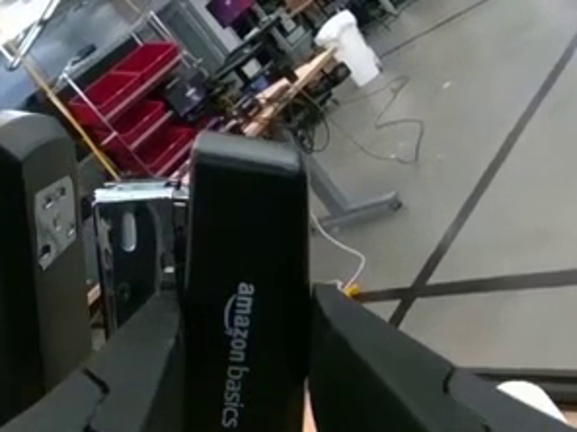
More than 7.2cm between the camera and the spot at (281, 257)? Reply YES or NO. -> YES
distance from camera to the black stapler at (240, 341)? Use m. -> Roughly 0.098m.
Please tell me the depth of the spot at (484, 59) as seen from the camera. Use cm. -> It's 430.0cm away.
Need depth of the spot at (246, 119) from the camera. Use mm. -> Depth: 3107mm.
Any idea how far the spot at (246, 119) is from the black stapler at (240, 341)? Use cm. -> Close to 305.6cm.
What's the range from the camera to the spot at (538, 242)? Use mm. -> 2364mm from the camera.
